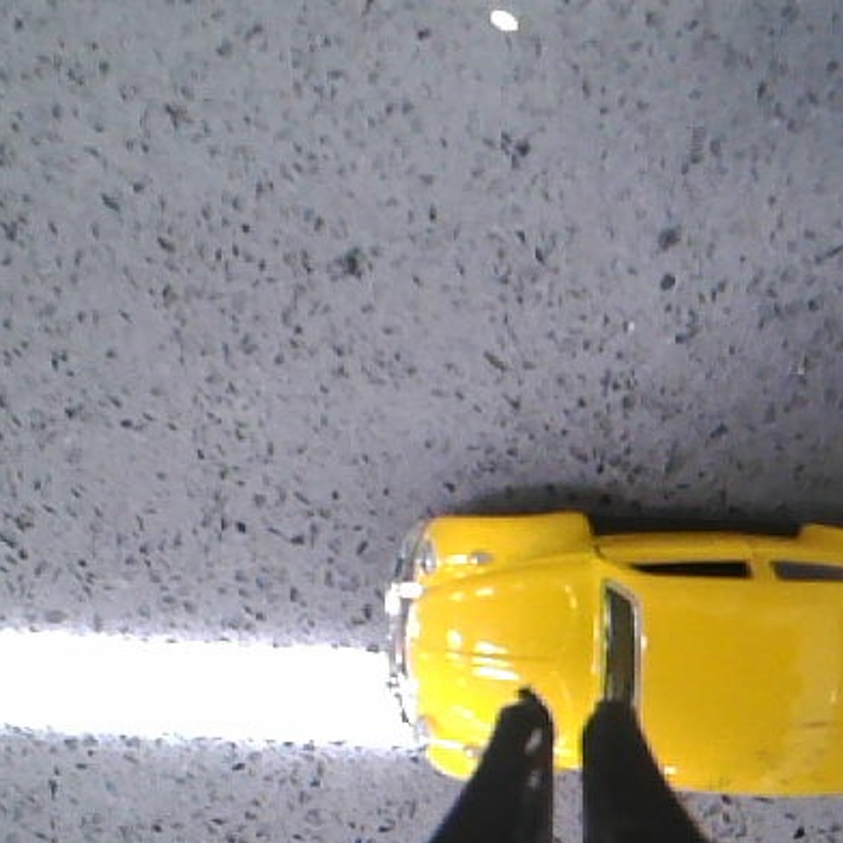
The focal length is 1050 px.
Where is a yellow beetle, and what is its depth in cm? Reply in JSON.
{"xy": [822, 661], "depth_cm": 16.3}
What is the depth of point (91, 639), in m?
0.20
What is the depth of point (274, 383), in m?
0.20
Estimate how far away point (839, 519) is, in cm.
20.0
